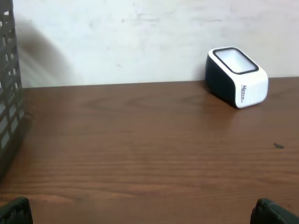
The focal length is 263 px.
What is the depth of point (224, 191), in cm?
32.7
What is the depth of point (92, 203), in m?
0.310
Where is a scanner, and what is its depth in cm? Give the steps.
Pixel: (237, 76)
Opposite edges: (206, 59), (265, 97)
Size in the image = sqrt((265 - 206)^2 + (97 - 59)^2) = 70 px
True size ≈ 14.1 cm
Distance = focal length * true size / size in the image = 263 * 14.1 / 70 = 53.0 cm
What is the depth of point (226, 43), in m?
0.601
